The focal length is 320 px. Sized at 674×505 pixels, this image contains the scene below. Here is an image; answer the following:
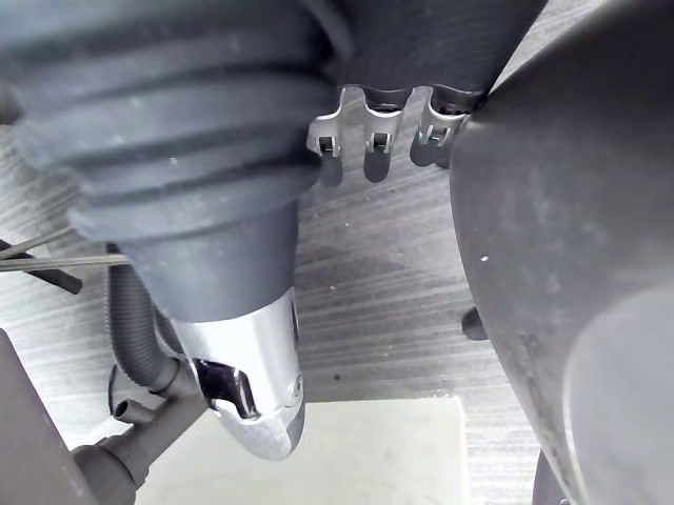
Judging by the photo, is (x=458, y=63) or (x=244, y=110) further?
(x=458, y=63)

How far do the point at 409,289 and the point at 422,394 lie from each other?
8.34 inches

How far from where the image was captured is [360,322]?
25.23 inches

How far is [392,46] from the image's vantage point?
5.8 cm

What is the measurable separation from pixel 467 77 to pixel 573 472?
0.275ft

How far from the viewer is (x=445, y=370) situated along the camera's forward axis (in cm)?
60.5

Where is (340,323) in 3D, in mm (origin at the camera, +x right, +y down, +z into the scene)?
(26, 122, 655)

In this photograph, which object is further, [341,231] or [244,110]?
[341,231]

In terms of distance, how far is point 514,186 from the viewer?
6.1cm

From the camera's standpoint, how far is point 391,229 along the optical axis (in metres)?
0.580

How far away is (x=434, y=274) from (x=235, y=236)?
569 millimetres

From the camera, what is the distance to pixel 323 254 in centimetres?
63.2

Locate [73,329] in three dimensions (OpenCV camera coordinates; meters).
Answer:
(-0.687, 0.176, 0.857)

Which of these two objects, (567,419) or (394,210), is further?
(394,210)

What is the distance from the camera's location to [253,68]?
0.037m

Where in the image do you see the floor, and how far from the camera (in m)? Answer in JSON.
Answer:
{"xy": [379, 274], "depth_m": 0.607}

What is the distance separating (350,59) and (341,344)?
0.638m

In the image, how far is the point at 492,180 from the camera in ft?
0.218
